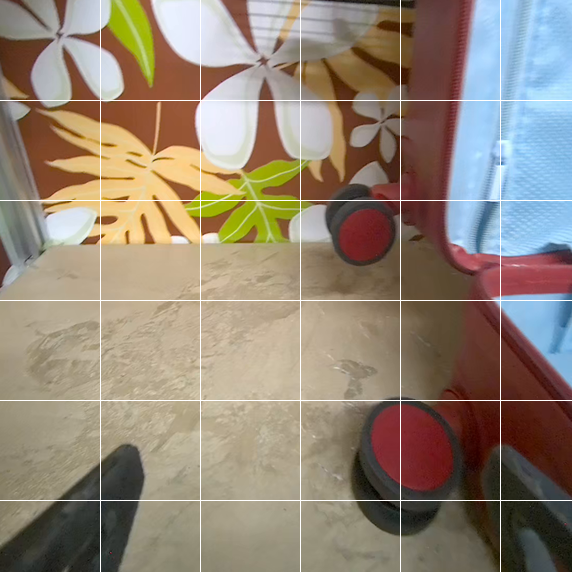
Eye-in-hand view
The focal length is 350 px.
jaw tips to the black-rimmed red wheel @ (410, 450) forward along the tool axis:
6.9 cm
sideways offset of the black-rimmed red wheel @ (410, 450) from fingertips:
Right 5.4 cm
